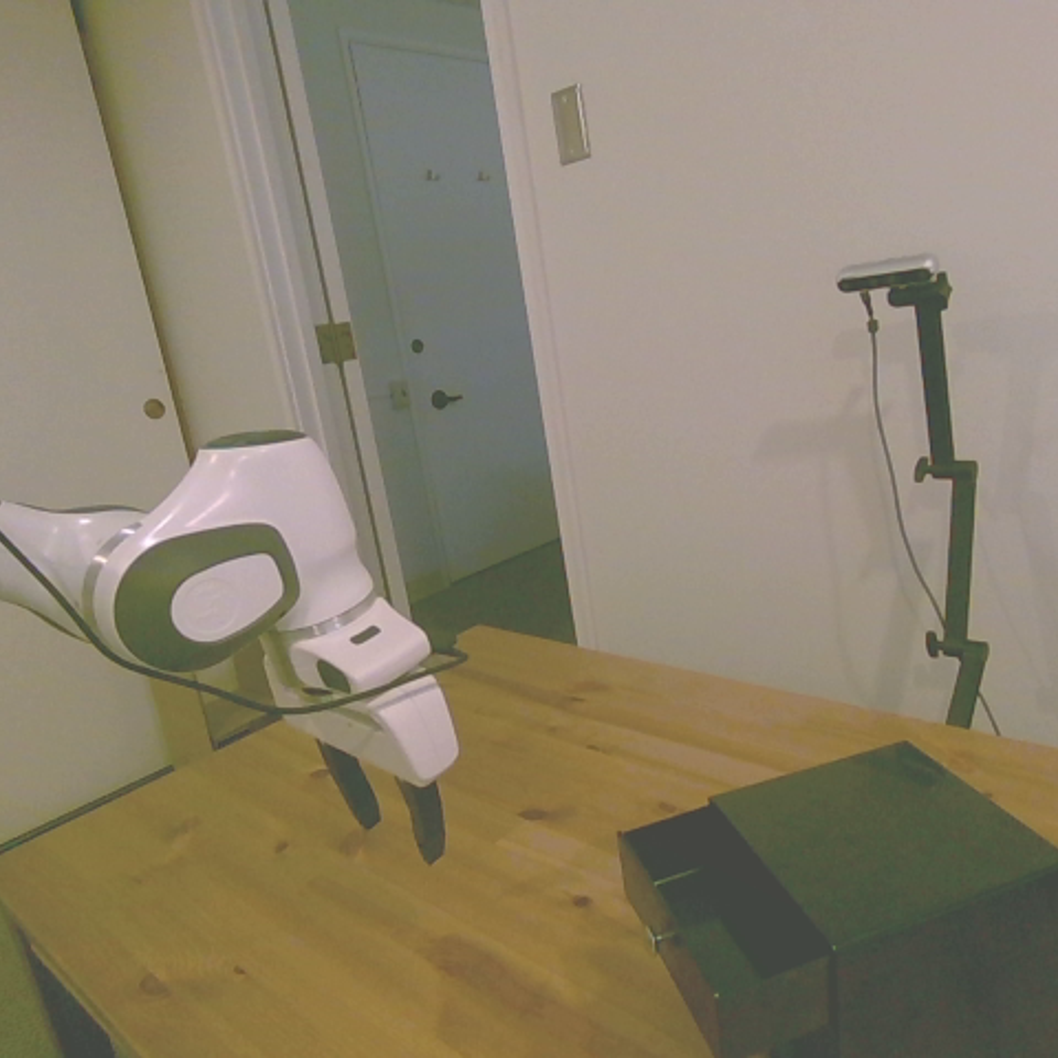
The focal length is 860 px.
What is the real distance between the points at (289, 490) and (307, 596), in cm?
7.3
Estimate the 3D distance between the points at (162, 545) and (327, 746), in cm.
25.9
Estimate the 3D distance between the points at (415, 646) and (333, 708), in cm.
10.3
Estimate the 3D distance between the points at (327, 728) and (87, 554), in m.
0.218
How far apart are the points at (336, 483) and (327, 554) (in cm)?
5.1
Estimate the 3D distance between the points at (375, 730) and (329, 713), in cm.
6.3
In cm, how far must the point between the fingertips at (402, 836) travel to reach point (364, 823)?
4.1
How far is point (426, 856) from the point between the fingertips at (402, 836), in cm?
4.9
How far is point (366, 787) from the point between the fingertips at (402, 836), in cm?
5.2
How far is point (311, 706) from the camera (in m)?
0.673
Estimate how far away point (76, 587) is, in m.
0.537
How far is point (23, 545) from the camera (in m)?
0.550
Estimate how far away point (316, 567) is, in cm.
58.6
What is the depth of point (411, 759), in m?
0.589
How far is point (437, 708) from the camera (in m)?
0.602
